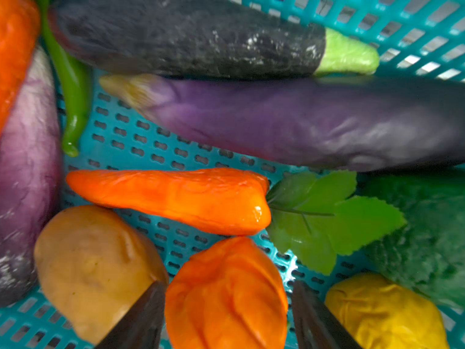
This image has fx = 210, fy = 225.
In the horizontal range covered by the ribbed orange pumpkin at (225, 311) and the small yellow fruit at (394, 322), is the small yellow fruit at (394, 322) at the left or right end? Right
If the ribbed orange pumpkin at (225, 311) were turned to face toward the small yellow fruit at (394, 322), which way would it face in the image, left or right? Right
